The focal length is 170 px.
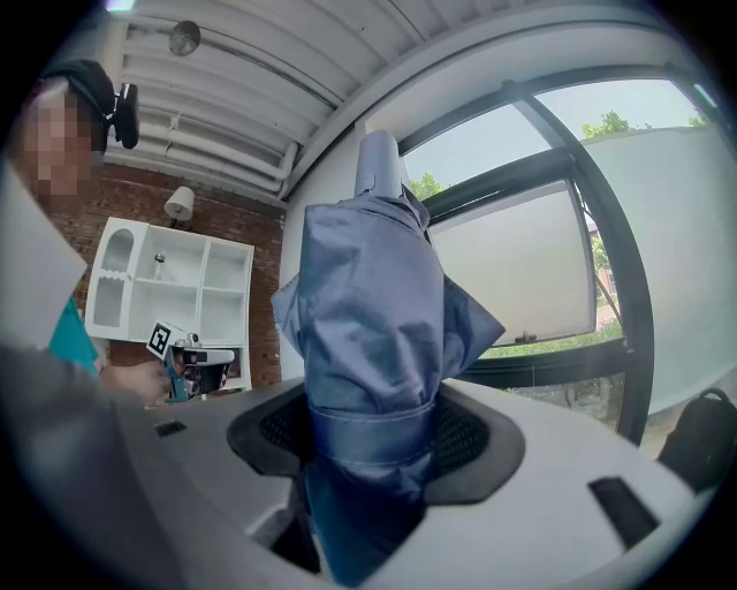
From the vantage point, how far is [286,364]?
1215mm

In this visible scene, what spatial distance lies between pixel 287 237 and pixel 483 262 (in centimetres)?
151.3

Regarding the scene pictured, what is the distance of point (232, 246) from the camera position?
94.9 centimetres

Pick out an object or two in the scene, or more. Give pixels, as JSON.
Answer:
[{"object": "umbrella", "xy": [369, 310]}]

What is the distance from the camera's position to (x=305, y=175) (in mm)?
1422

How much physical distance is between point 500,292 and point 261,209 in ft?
6.436

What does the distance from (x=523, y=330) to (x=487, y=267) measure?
370 millimetres

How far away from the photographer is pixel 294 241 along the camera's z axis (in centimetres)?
131.6

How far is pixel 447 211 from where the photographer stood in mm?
796

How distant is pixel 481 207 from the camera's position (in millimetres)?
734

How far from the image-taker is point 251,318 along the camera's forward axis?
1.210 m

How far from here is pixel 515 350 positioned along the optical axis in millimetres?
776

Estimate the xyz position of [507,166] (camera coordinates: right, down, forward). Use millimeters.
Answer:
(619, -578, 565)

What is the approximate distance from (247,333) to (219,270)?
0.537 metres

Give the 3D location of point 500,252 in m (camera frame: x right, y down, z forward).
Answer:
(0.640, -0.202, 0.737)

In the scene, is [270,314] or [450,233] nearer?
[450,233]

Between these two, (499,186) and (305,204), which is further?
(305,204)

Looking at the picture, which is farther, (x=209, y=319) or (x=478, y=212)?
(x=209, y=319)
